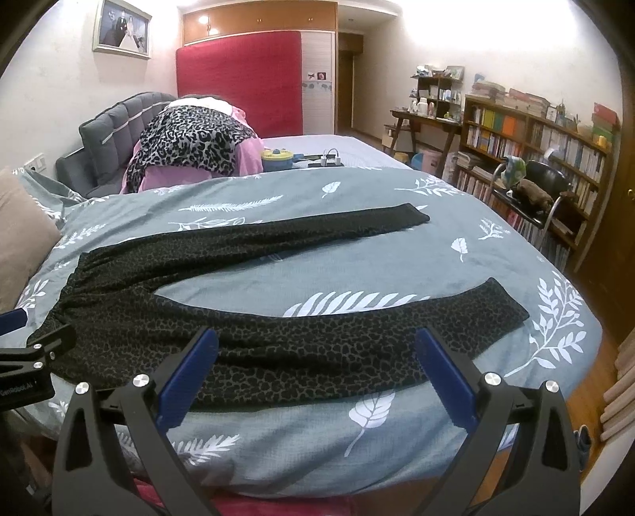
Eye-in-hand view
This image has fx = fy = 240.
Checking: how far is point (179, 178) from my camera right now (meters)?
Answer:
about 1.00 m
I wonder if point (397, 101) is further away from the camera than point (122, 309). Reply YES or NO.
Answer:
YES
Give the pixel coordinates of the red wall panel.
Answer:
(238, 83)
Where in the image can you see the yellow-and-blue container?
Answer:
(277, 159)
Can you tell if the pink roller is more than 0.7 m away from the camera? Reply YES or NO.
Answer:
I can't tell, because I don't see any pink roller.
